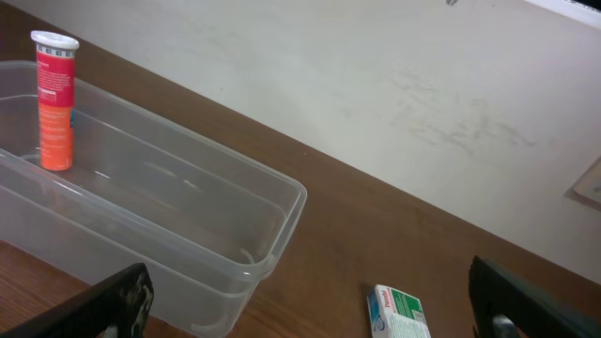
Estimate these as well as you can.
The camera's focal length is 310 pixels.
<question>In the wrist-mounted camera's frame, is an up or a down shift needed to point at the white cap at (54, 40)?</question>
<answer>In the gripper's camera frame, the direction toward the white cap at (54, 40) is up.</answer>
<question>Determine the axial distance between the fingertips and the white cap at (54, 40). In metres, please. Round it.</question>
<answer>In the pointing direction, the distance still to close between the jaws and the white cap at (54, 40) is 0.22 m.</answer>
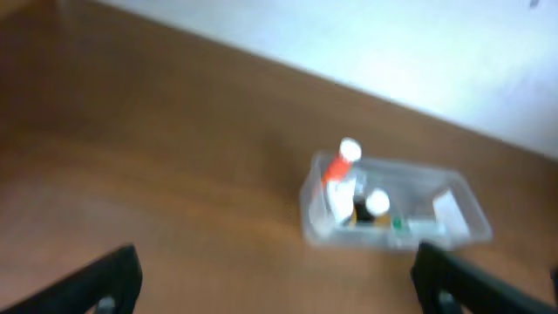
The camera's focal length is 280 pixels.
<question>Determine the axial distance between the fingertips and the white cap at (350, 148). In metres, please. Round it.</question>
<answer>In the pointing direction, the distance still to close between the jaws and the white cap at (350, 148) is 0.33 m.</answer>
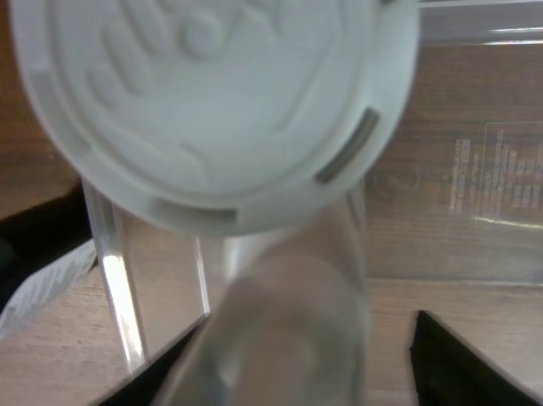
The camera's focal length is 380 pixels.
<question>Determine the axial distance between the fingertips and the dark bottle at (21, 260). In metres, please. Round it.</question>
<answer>In the pointing direction, the distance still to close between the jaws and the dark bottle at (21, 260) is 0.05 m.</answer>
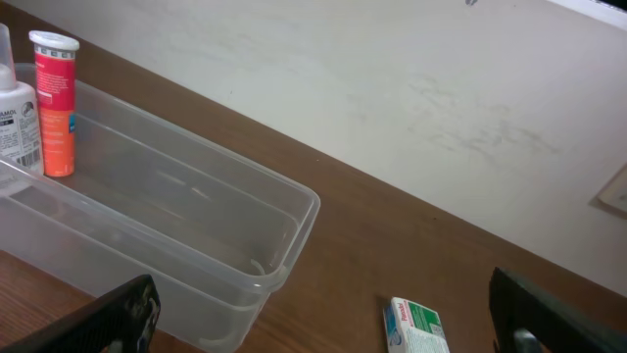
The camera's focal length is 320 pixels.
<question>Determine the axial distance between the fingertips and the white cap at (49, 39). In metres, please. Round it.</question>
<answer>In the pointing direction, the distance still to close between the jaws and the white cap at (49, 39) is 0.22 m.</answer>
